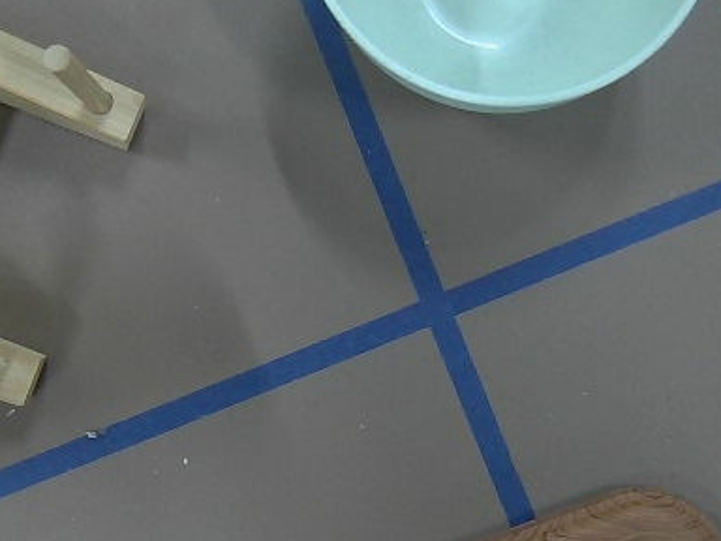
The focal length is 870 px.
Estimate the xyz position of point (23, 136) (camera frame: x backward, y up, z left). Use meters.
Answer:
(-0.336, 0.050, 0.126)

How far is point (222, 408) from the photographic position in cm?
32.2

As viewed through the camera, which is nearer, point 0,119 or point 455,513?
point 455,513

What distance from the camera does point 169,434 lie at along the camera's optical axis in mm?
321

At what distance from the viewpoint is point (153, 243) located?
0.330m

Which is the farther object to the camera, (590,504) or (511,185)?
(511,185)

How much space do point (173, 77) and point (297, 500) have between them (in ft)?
0.541

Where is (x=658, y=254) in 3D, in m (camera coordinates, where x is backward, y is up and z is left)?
(-0.324, 0.006, -0.111)

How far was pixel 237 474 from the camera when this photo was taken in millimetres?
319

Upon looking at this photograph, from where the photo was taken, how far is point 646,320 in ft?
1.052

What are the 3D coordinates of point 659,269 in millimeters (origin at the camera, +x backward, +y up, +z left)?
(-323, 0, -112)

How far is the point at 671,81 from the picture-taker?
1.085 feet

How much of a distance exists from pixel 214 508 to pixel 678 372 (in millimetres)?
179

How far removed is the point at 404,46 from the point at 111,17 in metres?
0.115

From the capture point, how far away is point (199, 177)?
1.090 ft

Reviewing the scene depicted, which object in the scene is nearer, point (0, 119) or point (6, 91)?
point (6, 91)

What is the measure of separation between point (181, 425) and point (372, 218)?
0.105 metres

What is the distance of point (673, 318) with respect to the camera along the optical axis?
32.1 cm

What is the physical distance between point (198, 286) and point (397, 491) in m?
0.106

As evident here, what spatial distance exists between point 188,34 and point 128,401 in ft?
0.457

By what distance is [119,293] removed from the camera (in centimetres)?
32.8
